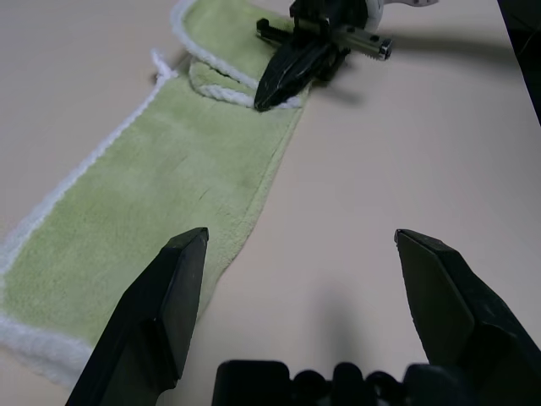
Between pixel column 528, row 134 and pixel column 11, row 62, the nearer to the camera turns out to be pixel column 528, row 134.
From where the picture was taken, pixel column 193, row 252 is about 103 millimeters away.
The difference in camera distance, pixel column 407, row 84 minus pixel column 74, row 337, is 145 millimeters.
